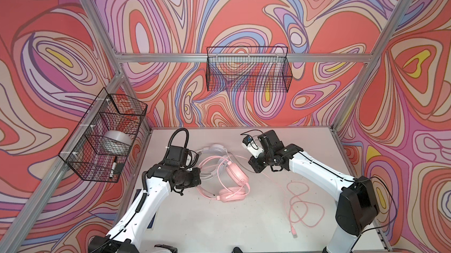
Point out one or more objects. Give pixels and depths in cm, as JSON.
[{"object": "white tape roll", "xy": [112, 141], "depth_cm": 70.9}]
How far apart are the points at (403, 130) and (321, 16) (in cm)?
57.6
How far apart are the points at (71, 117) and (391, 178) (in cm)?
126.6
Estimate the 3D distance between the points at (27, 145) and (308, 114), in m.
1.258
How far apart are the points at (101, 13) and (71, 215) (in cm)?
78.7
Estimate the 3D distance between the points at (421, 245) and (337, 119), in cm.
75.1
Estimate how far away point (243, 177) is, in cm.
73.3
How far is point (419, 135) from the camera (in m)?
0.708
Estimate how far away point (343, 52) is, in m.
0.942
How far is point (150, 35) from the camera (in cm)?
86.7
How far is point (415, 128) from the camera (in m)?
0.728
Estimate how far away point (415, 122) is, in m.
0.720
